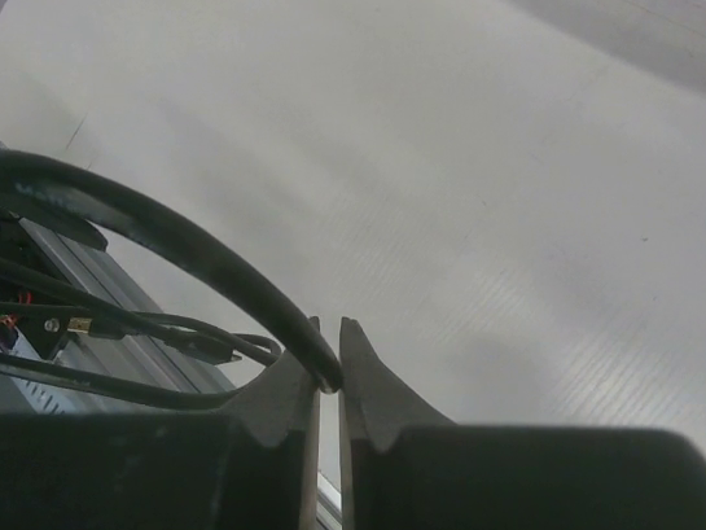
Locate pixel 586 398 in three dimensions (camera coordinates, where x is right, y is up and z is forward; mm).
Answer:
(144, -82, 314)

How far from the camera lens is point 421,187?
1.206 feet

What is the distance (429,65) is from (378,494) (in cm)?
37.5

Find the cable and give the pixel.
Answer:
(176, 237)

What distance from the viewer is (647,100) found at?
0.326 m

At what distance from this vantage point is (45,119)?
1.706ft

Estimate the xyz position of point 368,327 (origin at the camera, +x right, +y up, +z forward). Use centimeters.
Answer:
(1.1, -4.5, 36.7)

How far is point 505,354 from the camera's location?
1.093 feet

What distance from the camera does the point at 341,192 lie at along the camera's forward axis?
38.9 centimetres

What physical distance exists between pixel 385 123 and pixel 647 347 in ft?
0.759

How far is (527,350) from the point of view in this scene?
0.329 metres

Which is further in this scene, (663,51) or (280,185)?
(280,185)

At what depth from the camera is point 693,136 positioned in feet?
1.031

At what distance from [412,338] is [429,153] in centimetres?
13.4

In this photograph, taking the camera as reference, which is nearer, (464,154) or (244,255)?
(464,154)

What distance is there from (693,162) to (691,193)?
0.76 inches

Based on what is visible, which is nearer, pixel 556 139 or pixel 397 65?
pixel 556 139

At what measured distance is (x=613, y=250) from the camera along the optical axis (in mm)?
320
